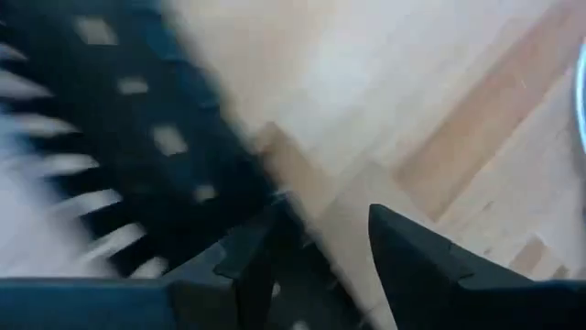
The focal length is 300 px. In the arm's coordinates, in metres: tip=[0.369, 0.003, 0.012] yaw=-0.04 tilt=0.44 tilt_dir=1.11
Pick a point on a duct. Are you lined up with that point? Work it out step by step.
Duct: at (137, 157)
Going straight down, the gripper lands at: (309, 214)
Offset right in the image ≈ -0.069 m
Offset up in the image ≈ 0.023 m
Image right, in the arm's axes = (cos(yaw), sin(yaw)) = (cos(-0.04), sin(-0.04)) = (0.999, -0.040)
Image up, in the arm's axes = (-sin(yaw), cos(yaw)) = (0.040, 0.999)
Move = offset right × image right + offset up × image up = -0.069 × (0.999, -0.040) + 0.023 × (0.040, 0.999) = (-0.068, 0.026) m
New position = tip + move = (0.369, 0.003) + (-0.068, 0.026) = (0.301, 0.029) m
Length of the move = √((-0.068)² + 0.026²) = 0.073 m
Lined up (within 0.02 m)? 0.073 ≥ 0.02, so no
